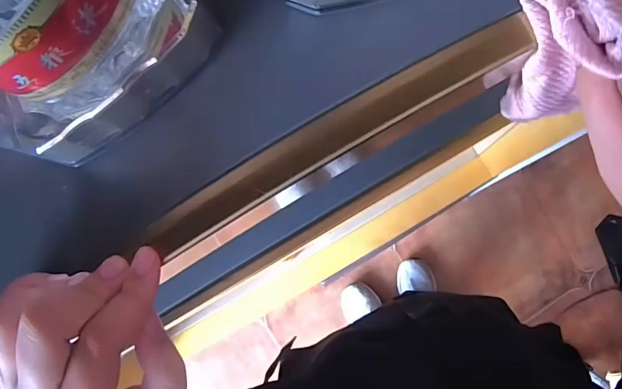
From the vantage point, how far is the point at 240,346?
1502 millimetres

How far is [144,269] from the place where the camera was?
196 millimetres

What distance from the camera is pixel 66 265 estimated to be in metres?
0.21

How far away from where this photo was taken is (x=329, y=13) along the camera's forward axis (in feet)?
0.67

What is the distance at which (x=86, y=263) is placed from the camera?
20.7 centimetres
